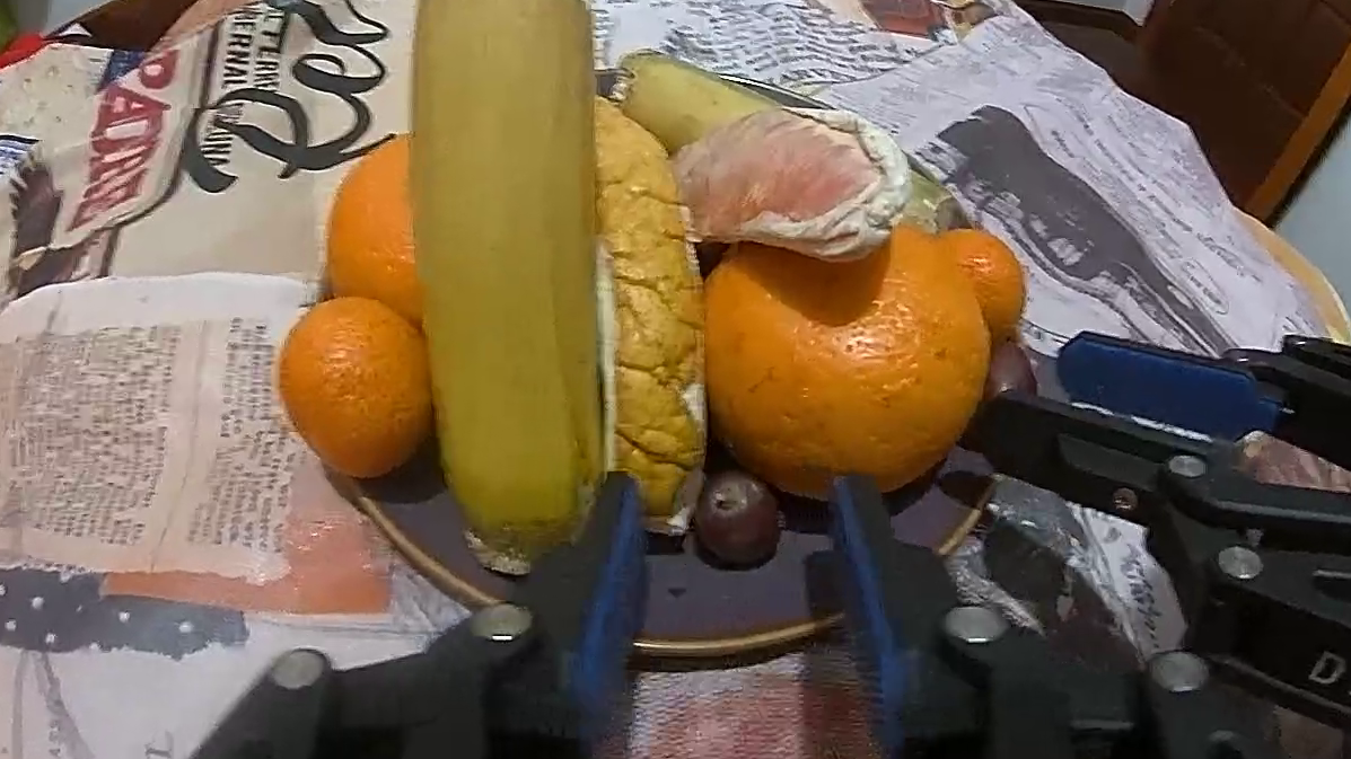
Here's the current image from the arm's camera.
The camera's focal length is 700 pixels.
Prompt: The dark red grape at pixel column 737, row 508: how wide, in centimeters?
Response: 1.8 cm

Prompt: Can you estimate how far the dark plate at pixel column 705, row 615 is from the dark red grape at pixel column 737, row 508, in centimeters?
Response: 2.3 cm

